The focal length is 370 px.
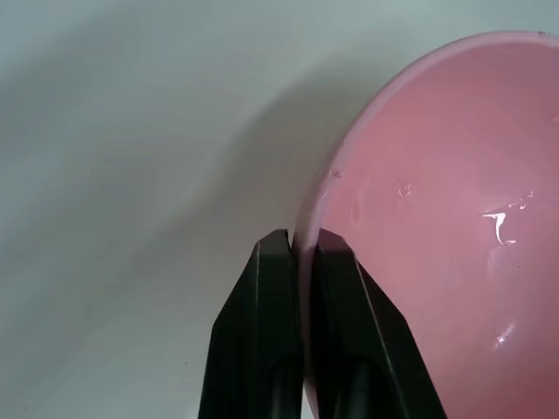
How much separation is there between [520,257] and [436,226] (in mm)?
42

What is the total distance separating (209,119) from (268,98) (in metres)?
0.026

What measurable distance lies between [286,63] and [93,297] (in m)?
0.116

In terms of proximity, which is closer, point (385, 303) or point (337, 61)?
point (385, 303)

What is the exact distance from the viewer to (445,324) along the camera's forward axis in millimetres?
140

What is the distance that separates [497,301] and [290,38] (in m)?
0.138

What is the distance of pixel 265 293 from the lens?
0.212 ft

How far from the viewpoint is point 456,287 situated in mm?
141

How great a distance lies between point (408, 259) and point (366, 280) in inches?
2.75

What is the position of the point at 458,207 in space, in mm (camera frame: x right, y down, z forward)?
(67, -1, 136)

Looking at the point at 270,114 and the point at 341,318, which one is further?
the point at 270,114

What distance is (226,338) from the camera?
2.45 inches

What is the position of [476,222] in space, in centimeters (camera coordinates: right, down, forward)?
(7.6, 0.5, 13.9)

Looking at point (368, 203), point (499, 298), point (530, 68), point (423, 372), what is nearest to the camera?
point (423, 372)

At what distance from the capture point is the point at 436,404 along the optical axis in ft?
0.181

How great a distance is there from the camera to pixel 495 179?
13.4 centimetres

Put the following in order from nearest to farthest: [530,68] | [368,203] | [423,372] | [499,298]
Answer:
1. [423,372]
2. [530,68]
3. [368,203]
4. [499,298]

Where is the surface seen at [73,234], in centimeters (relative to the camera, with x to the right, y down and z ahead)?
(-7.2, 0.9, 12.6)

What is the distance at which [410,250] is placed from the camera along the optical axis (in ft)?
0.436

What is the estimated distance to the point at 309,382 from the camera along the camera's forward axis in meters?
0.073

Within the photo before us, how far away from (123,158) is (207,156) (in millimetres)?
30

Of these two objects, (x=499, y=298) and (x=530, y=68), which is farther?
(x=499, y=298)

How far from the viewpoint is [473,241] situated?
14.1 cm
